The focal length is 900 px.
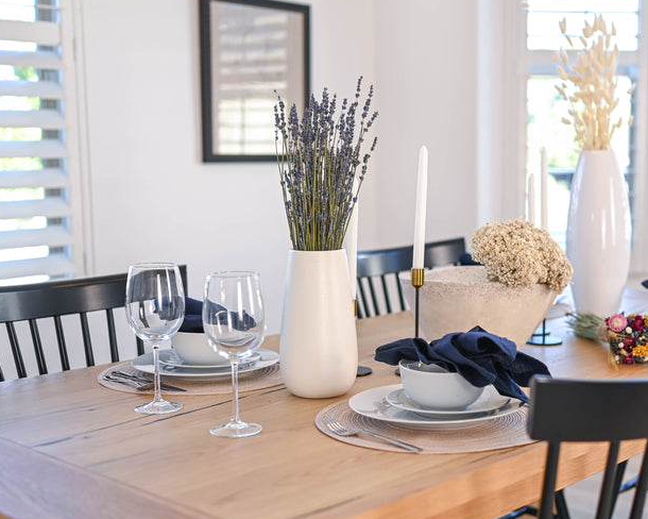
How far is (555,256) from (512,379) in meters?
0.40

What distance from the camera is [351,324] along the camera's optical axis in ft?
4.72

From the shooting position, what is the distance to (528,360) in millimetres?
1355

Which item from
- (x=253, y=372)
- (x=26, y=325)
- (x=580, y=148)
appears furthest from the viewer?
(x=26, y=325)

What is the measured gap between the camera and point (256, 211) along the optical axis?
3677 mm

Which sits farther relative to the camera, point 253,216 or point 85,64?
point 253,216

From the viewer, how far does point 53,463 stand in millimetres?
1126

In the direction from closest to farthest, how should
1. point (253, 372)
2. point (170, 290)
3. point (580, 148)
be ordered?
point (170, 290)
point (253, 372)
point (580, 148)

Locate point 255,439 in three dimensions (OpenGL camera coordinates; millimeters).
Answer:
(-94, -248, -1229)

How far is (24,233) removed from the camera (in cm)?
293

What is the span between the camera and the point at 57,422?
1.33 metres

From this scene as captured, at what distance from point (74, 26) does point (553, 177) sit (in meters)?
2.18

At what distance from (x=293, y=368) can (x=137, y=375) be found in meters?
0.35

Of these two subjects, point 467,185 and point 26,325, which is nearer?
point 26,325

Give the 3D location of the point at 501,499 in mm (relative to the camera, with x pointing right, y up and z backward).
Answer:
(228, -307, -1145)

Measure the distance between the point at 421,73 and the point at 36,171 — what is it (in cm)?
186

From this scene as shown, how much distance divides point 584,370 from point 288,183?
69 centimetres

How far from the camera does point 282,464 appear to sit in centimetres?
112

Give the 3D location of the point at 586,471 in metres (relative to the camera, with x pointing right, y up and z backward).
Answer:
(0.38, -0.31, -1.30)

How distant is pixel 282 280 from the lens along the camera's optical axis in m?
3.82

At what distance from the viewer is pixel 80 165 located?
121 inches

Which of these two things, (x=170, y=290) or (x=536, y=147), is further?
(x=536, y=147)

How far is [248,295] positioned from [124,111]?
214cm
